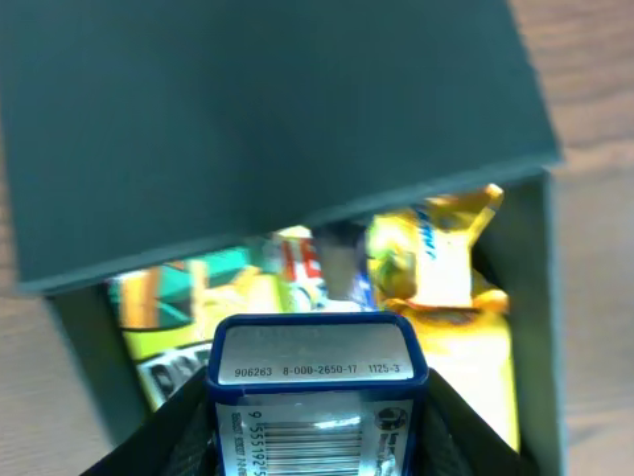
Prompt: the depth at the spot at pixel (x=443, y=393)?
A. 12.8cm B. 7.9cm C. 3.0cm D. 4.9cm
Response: B

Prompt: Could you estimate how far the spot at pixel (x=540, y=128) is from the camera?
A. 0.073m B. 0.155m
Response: B

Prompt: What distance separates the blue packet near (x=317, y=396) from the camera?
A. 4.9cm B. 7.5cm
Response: B

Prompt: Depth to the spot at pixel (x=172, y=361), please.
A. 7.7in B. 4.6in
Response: A

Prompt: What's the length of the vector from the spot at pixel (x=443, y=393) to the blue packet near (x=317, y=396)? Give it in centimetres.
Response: 2.3cm.

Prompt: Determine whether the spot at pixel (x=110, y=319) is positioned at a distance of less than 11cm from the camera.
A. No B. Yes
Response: A

